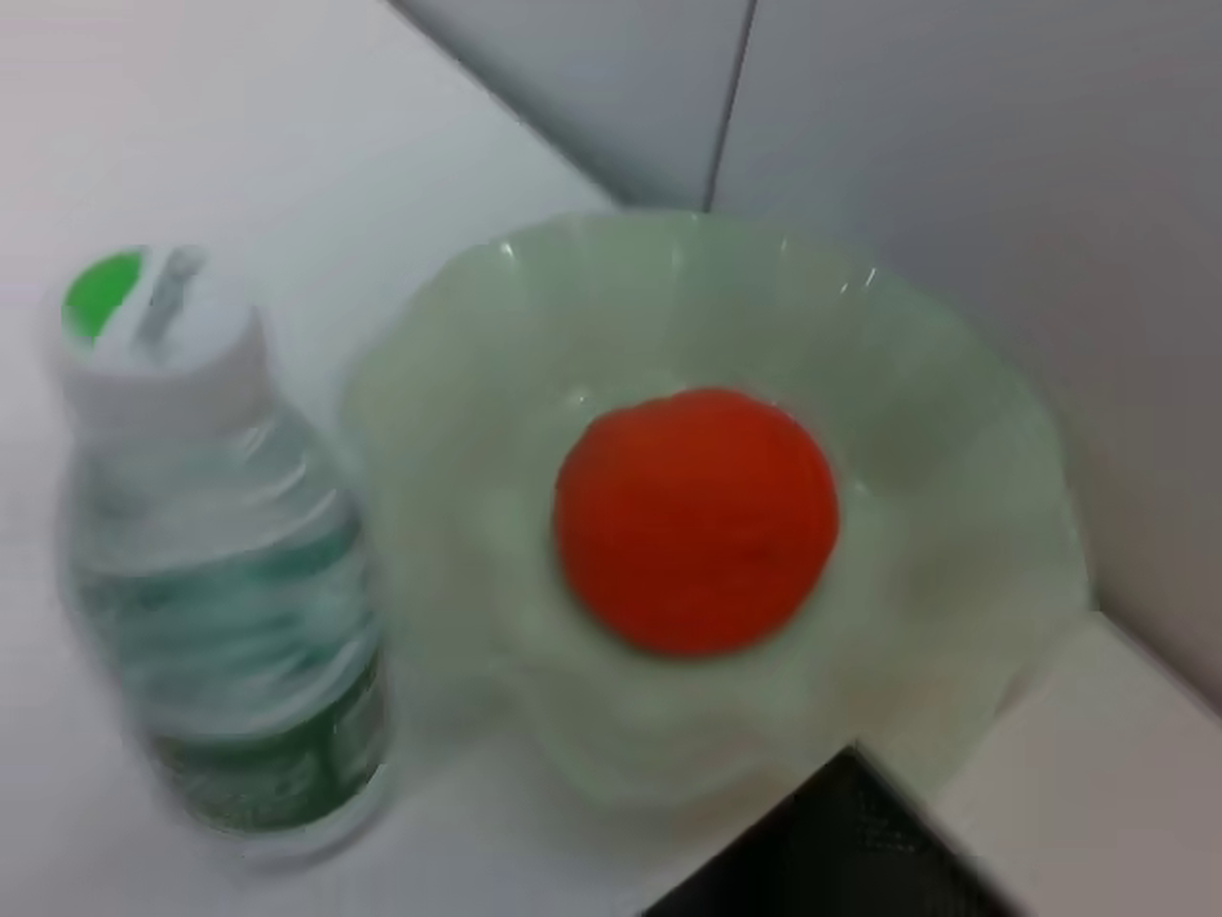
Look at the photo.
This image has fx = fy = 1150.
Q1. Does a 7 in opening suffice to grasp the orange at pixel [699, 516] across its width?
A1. Yes.

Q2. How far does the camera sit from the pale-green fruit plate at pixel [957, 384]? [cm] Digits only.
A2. 38.0

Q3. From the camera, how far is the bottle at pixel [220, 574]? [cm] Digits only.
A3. 22.0

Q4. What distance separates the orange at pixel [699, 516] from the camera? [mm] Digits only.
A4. 317

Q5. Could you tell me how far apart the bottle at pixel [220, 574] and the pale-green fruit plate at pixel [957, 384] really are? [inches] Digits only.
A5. 9.8

